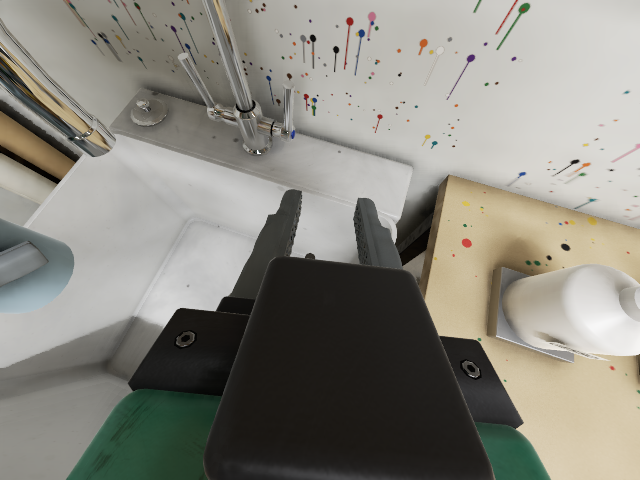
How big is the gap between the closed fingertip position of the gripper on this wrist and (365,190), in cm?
26.4

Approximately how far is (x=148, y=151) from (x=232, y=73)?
0.27m

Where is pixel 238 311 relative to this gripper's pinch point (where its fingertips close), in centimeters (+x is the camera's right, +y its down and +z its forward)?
(-3.0, 4.5, -9.4)

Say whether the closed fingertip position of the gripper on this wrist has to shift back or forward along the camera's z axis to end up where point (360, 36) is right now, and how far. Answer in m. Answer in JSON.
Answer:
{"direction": "forward", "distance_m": 0.115}

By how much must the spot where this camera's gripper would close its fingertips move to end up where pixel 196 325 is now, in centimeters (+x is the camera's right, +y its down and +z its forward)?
(-3.6, 4.5, -10.7)

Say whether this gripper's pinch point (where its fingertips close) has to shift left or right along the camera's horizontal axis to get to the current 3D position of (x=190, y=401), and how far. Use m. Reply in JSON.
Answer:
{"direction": "left", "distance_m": 0.030}

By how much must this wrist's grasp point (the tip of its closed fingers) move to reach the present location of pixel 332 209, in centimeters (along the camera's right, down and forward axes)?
(1.6, -3.0, 26.3)

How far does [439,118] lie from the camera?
1.119 feet

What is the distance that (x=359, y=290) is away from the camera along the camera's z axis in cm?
4.5

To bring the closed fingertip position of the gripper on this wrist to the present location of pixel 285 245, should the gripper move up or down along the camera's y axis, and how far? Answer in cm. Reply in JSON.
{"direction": "down", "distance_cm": 2.6}

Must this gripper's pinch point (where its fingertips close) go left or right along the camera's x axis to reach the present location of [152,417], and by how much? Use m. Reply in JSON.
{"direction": "left", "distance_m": 0.035}

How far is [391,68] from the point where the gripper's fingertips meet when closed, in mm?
247

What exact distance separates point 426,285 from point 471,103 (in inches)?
9.82

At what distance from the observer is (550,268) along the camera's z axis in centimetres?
37.2

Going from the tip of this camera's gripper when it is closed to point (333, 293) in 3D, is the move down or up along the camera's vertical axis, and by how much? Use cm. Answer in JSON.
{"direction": "down", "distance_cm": 3.3}

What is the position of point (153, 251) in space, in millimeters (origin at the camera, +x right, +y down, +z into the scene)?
(-433, 30, 633)

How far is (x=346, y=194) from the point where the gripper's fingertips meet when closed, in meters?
0.25

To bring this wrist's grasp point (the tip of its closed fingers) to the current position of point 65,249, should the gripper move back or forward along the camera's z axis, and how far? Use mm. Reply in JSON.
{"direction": "forward", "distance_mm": 47}

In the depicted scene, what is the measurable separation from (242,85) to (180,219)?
49.2cm

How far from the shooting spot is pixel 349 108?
1.230ft
